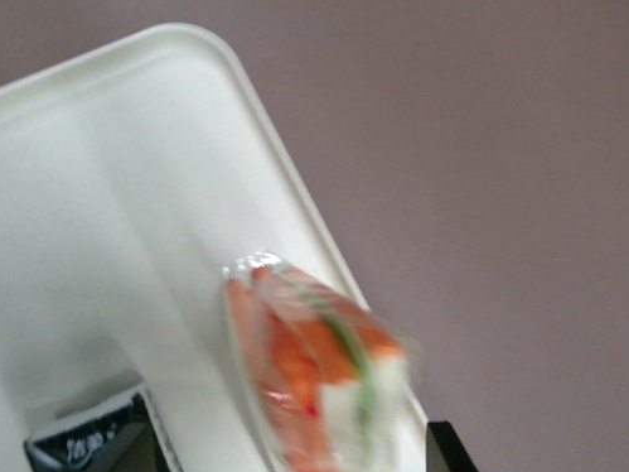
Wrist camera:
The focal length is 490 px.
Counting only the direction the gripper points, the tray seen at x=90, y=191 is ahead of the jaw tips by 109 millimeters.
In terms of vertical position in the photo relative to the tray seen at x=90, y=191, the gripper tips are further down.
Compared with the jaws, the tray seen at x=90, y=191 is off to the left.
